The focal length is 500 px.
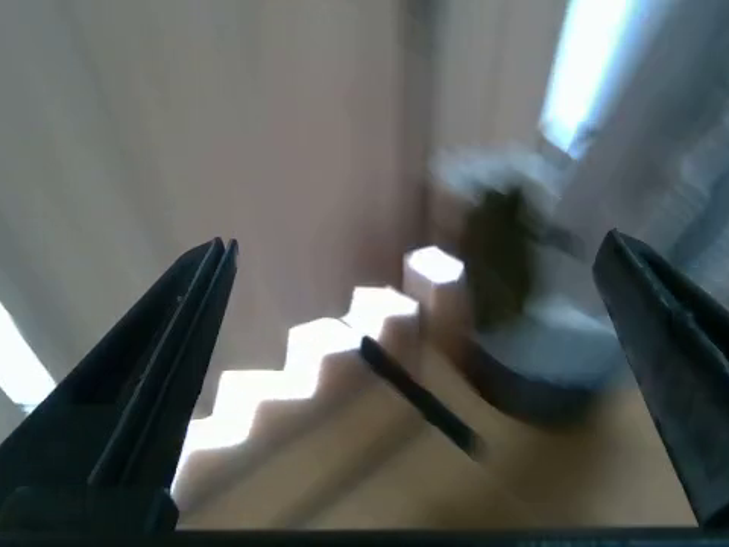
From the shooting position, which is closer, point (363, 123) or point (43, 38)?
point (43, 38)

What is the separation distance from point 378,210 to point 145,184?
0.475 metres

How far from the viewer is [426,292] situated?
4.099ft

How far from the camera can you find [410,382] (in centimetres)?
107.1

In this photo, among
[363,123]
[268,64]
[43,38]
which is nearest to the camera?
[43,38]

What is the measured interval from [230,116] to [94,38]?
0.592 feet

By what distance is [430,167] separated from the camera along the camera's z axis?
106.4 cm

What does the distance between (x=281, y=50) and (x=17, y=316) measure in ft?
1.629

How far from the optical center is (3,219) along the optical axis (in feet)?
1.928

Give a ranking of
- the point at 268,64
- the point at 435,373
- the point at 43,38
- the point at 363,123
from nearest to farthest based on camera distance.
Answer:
the point at 43,38, the point at 268,64, the point at 363,123, the point at 435,373

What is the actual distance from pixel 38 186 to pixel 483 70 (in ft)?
2.702

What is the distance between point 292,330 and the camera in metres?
1.028

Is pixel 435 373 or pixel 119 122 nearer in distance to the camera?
pixel 119 122

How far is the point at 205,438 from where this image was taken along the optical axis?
1009mm

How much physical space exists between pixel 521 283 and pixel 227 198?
466 millimetres

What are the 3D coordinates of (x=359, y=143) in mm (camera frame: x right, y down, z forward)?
(-10, -235, 890)

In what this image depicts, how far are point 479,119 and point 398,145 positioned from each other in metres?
0.239

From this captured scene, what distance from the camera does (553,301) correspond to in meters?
0.773

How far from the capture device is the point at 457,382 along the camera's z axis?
1.085 metres

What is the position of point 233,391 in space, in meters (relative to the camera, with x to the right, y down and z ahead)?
(-0.270, 0.242, 1.020)

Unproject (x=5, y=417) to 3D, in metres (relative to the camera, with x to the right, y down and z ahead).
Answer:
(-0.498, 0.200, 0.692)

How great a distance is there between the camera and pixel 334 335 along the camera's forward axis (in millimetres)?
1142

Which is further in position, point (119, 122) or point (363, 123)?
point (363, 123)
